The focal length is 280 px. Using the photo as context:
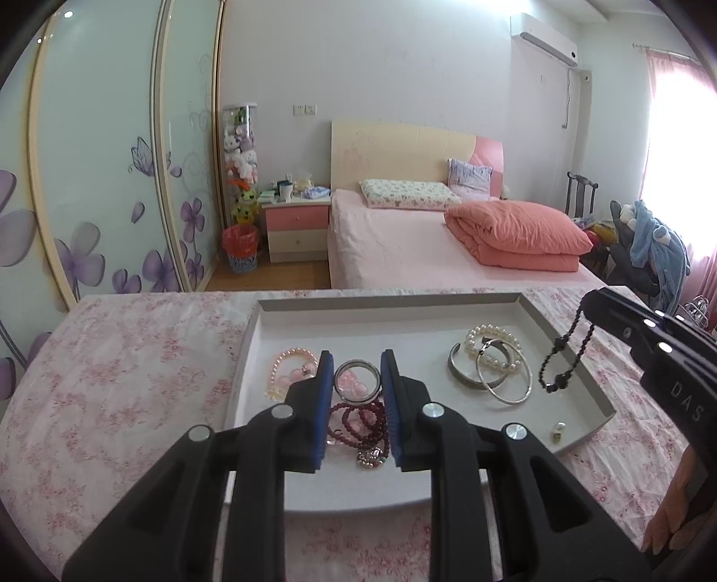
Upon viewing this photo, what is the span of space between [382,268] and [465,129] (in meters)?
1.71

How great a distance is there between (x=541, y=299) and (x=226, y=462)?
45.2cm

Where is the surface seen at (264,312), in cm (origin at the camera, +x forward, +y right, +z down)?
(28.1, -9.8, 2.2)

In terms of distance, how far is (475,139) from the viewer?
188.0 centimetres

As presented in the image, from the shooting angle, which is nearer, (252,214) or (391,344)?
(391,344)

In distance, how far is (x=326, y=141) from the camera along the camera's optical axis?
183.9 centimetres

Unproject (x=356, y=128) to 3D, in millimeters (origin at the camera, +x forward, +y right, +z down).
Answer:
(1762, -6, -1196)

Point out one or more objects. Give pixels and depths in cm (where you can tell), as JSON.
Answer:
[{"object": "nightstand", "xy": [298, 228], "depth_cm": 182.4}, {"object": "grey tray", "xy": [536, 313], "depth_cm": 28.6}, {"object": "white pearl bracelet", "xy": [493, 343]}, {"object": "red bin", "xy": [242, 246], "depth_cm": 170.9}, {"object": "small earring", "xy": [558, 430], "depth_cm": 17.9}, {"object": "pink bed", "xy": [403, 241], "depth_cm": 128.1}]

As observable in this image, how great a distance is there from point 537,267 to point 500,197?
1321 mm

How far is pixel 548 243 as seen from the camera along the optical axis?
102.9 centimetres

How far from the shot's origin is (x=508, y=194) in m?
2.13

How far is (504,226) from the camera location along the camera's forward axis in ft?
3.39

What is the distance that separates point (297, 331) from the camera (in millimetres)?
284

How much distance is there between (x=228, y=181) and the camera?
5.559 ft

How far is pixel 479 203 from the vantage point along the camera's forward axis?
1260 mm

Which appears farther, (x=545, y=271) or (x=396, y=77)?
(x=396, y=77)

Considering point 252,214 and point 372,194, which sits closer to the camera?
point 372,194

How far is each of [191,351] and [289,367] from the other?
0.11 meters
